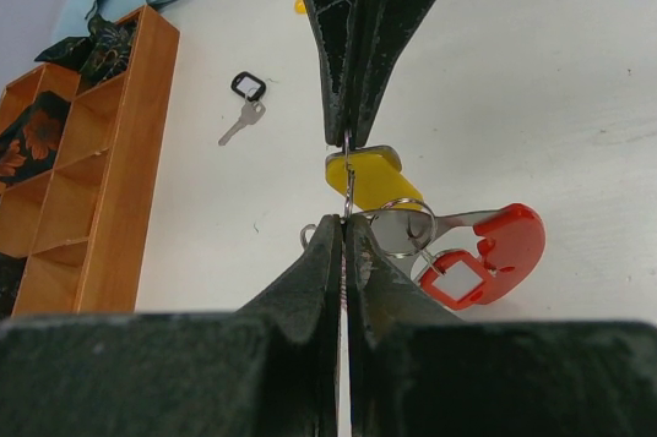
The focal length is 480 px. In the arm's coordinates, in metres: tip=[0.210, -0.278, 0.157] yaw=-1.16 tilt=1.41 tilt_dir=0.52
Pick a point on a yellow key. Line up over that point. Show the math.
Yellow key: pixel (381, 183)
Where the gripper would land: (484, 305)
Error right in the image ≈ 0.013 m (as if seen from straight overhead; perspective puts the point's pixel left of the landing spot)
Error up in the image ≈ 0.012 m
Image right, in the arm's axes = (cos(yaw), sin(yaw)) = (cos(-1.16), sin(-1.16)) = (0.399, -0.917)
Image up, in the arm's axes = (-sin(yaw), cos(yaw)) = (0.917, 0.399)
Move = error right × image right + error up × image up = 0.013 × (0.399, -0.917) + 0.012 × (0.917, 0.399) = (0.016, -0.007) m
New position = tip + move = (0.210, -0.278) + (0.016, -0.007) = (0.226, -0.285) m
Length of the move = √(0.016² + (-0.007)²) = 0.017 m
Lined up before the move (within 0.02 m)? 0.017 < 0.02, so yes
